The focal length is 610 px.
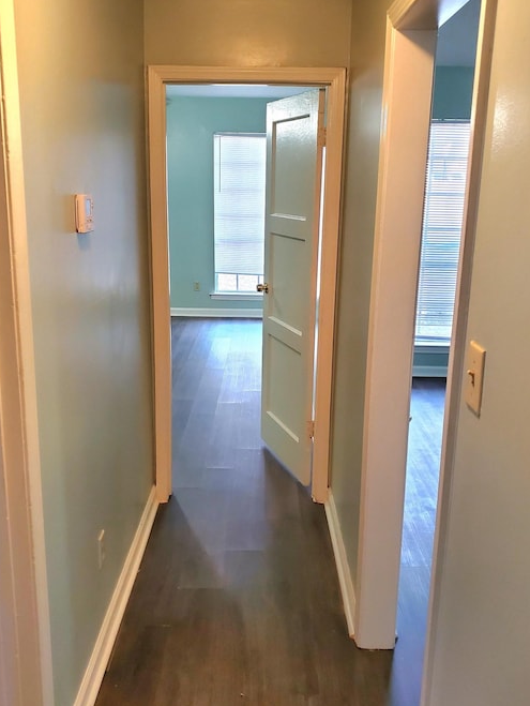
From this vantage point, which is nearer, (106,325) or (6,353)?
(6,353)

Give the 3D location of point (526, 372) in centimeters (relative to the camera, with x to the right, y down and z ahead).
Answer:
(38, 3, 89)

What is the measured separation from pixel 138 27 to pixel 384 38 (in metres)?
1.11

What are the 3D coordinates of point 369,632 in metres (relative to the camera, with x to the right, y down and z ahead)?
(0.37, 0.98, 2.14)

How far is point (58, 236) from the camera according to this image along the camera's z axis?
1535 millimetres

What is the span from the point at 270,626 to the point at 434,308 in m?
3.68

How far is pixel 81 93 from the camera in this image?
5.65 ft

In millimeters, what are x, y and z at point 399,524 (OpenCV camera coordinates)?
(455, 578, 2066)

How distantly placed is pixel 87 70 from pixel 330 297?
152 cm

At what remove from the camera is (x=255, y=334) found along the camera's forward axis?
6.69m

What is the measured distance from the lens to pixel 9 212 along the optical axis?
1233mm

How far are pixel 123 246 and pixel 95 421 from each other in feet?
2.35

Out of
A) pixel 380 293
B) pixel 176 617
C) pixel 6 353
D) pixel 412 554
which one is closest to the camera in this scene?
pixel 6 353

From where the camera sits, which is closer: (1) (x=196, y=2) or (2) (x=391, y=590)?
(2) (x=391, y=590)

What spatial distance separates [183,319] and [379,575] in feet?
18.3

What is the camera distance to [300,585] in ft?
8.16

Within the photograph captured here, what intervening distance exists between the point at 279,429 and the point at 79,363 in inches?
76.4

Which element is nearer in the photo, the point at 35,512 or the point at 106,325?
the point at 35,512

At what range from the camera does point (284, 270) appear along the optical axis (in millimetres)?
3339

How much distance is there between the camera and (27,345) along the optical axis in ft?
4.37

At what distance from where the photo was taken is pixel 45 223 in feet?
4.73

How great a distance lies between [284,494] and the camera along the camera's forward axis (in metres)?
3.22

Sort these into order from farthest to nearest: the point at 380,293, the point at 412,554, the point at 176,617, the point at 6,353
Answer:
the point at 412,554 > the point at 176,617 > the point at 380,293 > the point at 6,353
